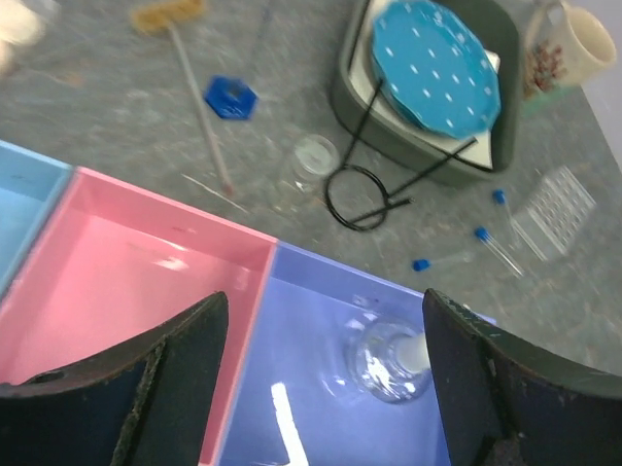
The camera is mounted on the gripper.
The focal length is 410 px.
Q: So is the pink tray at [125, 256] left of the fingers, or right of them?
A: left
Q: How far is the light-blue tray at [31, 180] from the end effector fingertips (cm)?
A: 27.3
Q: Along the direction of approach, how far does the pink tray at [125, 256] lie ahead of the tips (cm)?
A: 13.0
